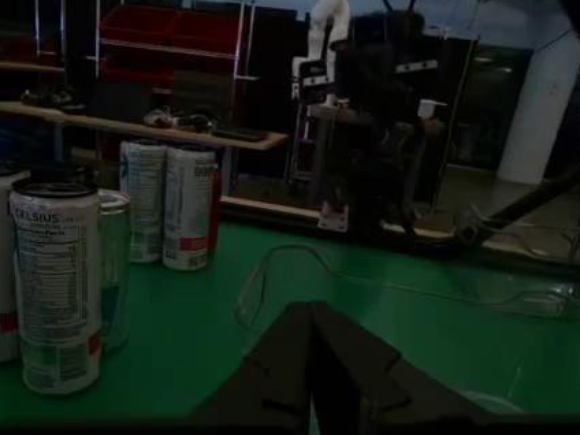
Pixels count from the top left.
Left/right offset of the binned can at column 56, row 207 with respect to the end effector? 14.3 cm to the left
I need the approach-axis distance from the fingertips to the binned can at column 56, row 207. 17.6 cm
